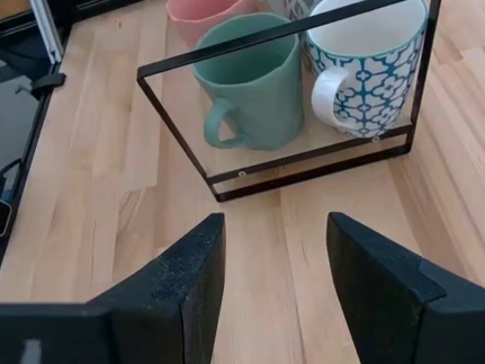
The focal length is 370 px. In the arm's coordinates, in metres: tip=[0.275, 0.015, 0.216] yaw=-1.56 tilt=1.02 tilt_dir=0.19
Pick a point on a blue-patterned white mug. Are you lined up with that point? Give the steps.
Blue-patterned white mug: at (374, 59)
Where the gripper would land, going straight down: (335, 352)
Gap right in the picture: about 0.058 m
Gap up in the picture: about 0.151 m
Picture right, in the arm's axes = (cos(yaw), sin(yaw)) = (cos(-1.56), sin(-1.56)) = (0.011, -1.000)
Picture up, in the arm's axes = (-sin(yaw), cos(yaw)) = (1.000, 0.011)
Move = gap right * picture right + gap up * picture up = 0.058 * (0.011, -1.000) + 0.151 * (1.000, 0.011) = (0.152, -0.056) m
Target = tip + move = (0.275, 0.015) + (0.152, -0.056) = (0.427, -0.041) m
Distance to move = sqrt(0.152^2 + (-0.056)^2) = 0.162 m
Lined up (within 0.02 m)? 0.162 >= 0.02, so no
